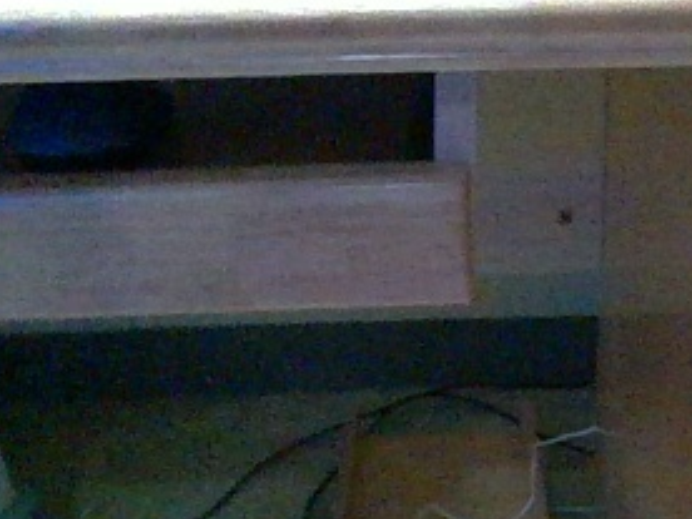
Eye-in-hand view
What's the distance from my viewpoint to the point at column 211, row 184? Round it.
About 36 centimeters

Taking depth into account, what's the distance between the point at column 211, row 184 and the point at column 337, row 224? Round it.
About 4 centimeters

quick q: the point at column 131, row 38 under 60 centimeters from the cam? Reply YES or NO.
YES

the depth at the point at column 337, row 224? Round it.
About 36 centimeters

